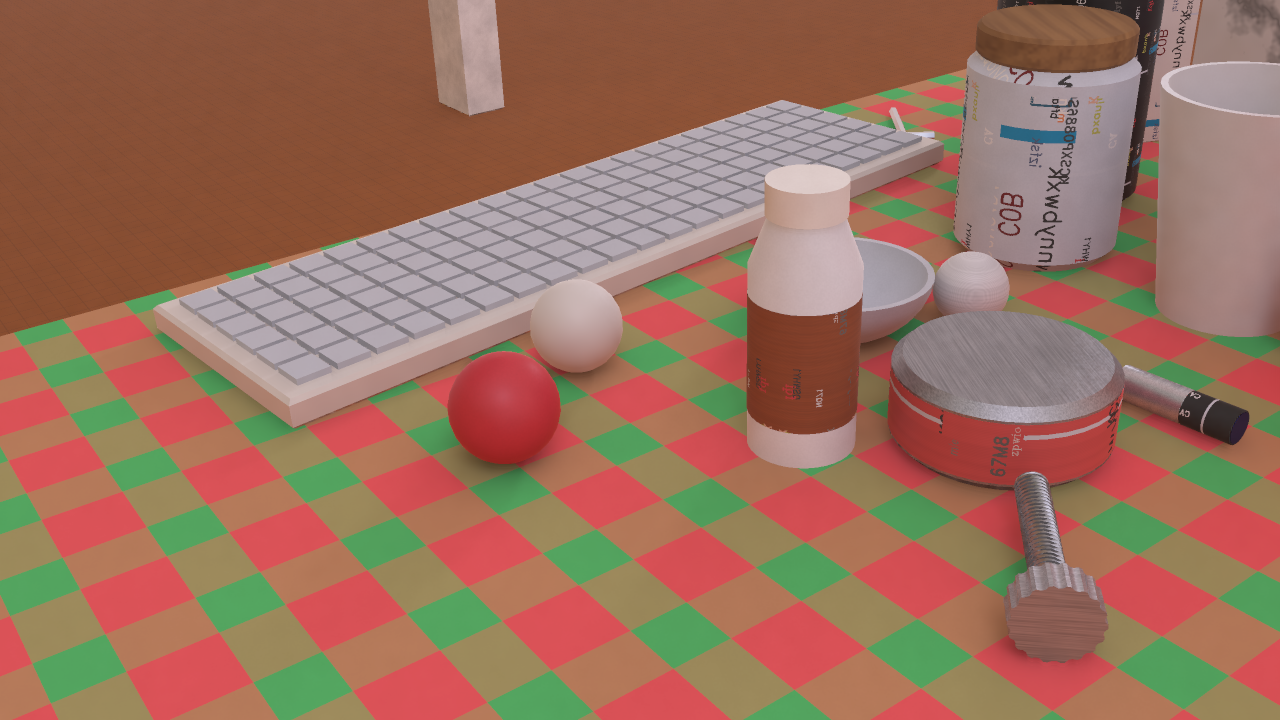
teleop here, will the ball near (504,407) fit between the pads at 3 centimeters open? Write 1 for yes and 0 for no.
0
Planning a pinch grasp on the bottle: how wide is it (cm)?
4.1 centimeters
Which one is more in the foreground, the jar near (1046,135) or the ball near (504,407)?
The ball
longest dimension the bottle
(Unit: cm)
11.3 centimeters
